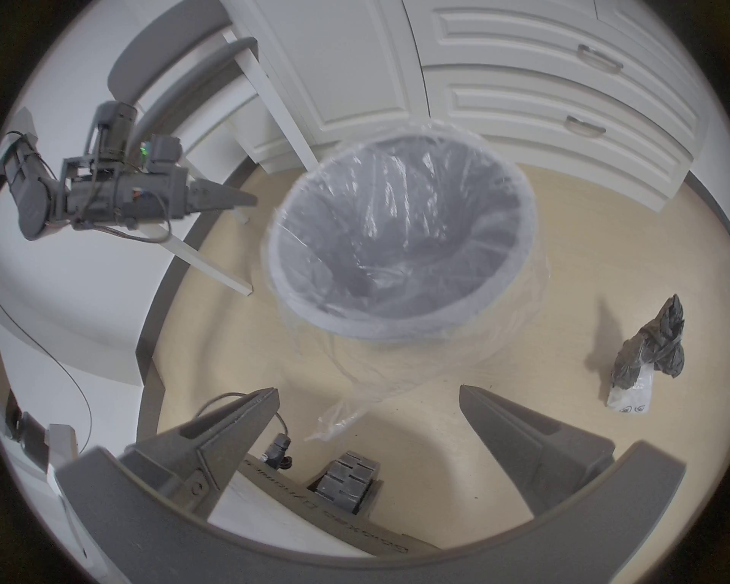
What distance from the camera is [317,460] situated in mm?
291

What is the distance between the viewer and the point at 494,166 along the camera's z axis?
0.130 meters

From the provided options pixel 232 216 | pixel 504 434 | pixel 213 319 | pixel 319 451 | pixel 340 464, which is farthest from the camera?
pixel 232 216

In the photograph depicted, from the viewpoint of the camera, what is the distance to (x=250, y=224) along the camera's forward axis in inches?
26.65

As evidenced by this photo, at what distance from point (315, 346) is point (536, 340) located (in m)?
0.409

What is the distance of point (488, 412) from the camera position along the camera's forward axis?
2.56 inches

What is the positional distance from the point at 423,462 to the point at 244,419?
12.54 inches

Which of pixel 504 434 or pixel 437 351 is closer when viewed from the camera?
pixel 504 434

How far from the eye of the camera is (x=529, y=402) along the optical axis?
0.228 metres

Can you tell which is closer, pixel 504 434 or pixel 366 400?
pixel 504 434

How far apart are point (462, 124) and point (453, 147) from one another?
16.22 inches

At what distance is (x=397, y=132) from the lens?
17.0 cm

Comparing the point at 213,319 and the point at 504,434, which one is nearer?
the point at 504,434

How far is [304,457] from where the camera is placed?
29.8cm

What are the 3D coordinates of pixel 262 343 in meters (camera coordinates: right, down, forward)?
(-0.244, 0.122, 0.432)

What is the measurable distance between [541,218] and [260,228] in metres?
0.831

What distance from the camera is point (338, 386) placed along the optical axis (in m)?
0.340

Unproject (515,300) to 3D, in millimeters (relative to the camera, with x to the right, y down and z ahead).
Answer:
(267, 15, 299)

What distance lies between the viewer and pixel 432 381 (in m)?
0.297

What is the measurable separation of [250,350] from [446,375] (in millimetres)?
440

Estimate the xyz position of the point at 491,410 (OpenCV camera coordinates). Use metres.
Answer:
(0.051, 0.048, 0.064)

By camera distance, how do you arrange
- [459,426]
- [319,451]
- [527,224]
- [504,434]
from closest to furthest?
[504,434], [527,224], [459,426], [319,451]

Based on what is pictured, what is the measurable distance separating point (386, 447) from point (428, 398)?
0.355 feet
